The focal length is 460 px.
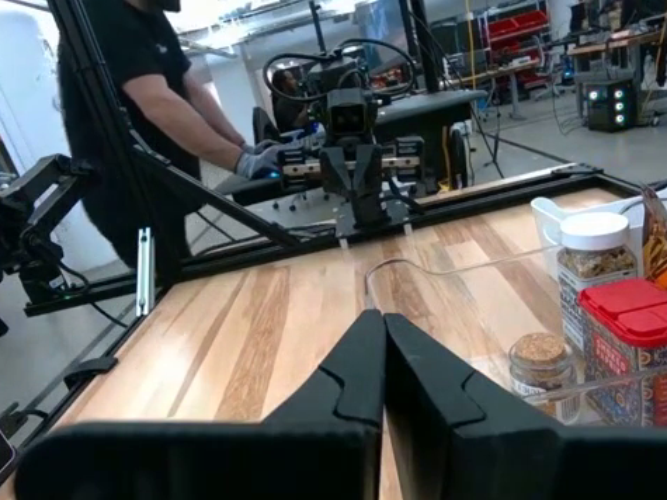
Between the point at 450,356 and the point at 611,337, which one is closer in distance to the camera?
the point at 450,356

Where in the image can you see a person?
[159, 113]

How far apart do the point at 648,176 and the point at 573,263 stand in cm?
348.9

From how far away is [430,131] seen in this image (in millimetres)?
1202

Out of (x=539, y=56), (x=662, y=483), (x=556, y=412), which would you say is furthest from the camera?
(x=539, y=56)

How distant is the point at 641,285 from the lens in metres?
0.285

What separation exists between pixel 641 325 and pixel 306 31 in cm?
501.9

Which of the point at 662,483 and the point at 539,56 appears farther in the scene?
the point at 539,56

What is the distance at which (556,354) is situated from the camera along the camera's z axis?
28.6 centimetres

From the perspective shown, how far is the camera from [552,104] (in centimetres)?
539.1

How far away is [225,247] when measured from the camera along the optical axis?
86.3cm

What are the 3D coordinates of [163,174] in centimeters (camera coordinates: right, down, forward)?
(-27.5, -12.2, 74.5)

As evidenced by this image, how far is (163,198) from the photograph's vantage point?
31.00 inches

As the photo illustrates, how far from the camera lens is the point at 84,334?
296.5 centimetres

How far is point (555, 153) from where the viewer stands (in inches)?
165.19

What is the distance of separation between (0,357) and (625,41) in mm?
5703

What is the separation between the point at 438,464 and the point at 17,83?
4.746 meters

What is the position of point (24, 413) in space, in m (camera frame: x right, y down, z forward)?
(-0.308, 0.163, 0.456)
